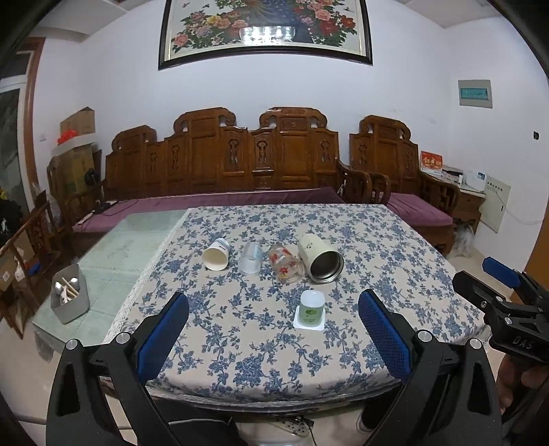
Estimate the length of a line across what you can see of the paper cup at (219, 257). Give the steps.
Actual span ≈ 7.2 cm
Edges: (208, 246), (227, 266)
Apparent span = √((227 − 208)² + (266 − 246)²) = 28 px
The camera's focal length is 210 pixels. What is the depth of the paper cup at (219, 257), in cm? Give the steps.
Distance from the camera = focal length × actual span ÷ apparent span = 210 × 7.2 ÷ 28 = 54.0 cm
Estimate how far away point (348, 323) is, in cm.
38.8
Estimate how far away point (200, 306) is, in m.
0.434
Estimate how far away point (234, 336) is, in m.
0.367
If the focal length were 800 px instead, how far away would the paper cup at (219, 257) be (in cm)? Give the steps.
Distance from the camera = focal length × actual span ÷ apparent span = 800 × 7.2 ÷ 28 = 205.7 cm
